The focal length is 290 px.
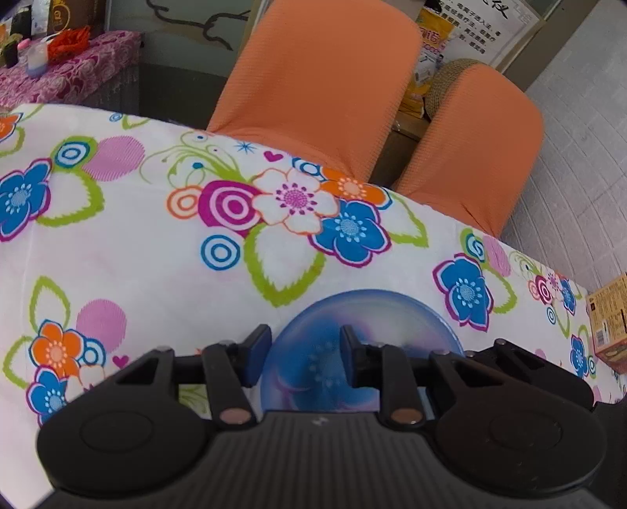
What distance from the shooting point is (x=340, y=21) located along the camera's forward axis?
461mm

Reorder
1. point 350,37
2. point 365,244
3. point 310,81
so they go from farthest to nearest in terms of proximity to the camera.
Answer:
1. point 310,81
2. point 350,37
3. point 365,244

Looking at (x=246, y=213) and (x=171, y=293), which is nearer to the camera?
(x=171, y=293)

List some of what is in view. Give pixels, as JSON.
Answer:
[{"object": "bowl", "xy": [392, 321]}, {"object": "box", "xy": [607, 317]}]

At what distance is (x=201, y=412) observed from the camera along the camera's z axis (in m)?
0.134

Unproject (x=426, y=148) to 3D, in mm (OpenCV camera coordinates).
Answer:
(254, -276, 654)

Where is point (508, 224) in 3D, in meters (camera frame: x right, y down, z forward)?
(0.676, -0.129, 0.913)

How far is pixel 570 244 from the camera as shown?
2.095 ft

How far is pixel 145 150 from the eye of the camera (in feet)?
0.671

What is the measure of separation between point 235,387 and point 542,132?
0.954 meters

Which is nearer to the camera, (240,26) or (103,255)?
(103,255)

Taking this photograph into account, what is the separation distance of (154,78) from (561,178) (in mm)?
1663

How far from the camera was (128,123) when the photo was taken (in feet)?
0.692

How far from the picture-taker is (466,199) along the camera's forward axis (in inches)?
29.88

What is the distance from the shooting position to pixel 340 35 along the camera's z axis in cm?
48.0

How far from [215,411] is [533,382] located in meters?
0.154

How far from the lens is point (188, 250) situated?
18.0cm

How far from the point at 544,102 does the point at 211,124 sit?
1175 mm
